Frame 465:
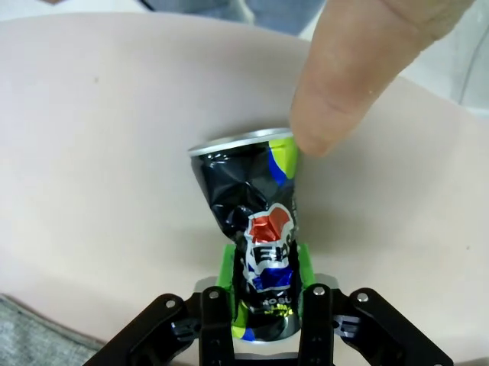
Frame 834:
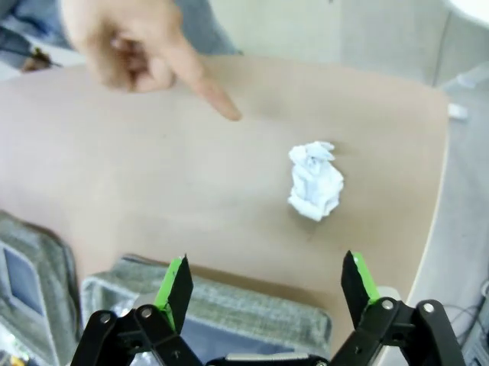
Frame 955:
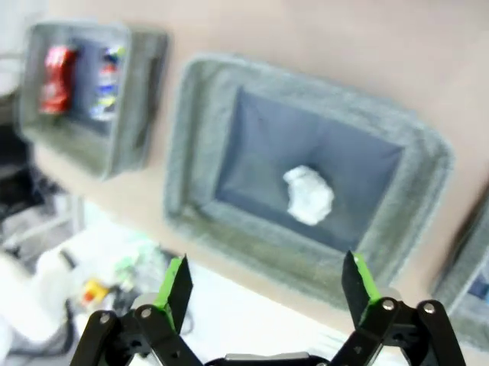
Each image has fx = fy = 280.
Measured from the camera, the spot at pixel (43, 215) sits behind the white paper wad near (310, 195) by 195.9 cm.
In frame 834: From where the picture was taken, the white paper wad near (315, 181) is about 25.6 cm away.
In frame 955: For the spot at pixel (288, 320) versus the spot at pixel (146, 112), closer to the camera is the spot at pixel (146, 112).
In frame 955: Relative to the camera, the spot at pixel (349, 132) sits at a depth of 29.7 cm.
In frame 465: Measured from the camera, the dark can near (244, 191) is 11.1 cm away.
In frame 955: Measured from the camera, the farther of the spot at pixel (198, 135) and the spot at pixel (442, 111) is the spot at pixel (198, 135).
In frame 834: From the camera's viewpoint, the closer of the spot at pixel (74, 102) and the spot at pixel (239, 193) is the spot at pixel (239, 193).
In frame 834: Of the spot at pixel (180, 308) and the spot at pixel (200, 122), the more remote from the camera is the spot at pixel (200, 122).
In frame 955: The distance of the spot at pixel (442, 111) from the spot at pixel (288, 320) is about 53.5 cm.
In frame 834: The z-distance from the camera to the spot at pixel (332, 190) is 25.2 cm.
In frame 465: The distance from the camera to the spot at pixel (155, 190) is 16.6 cm.
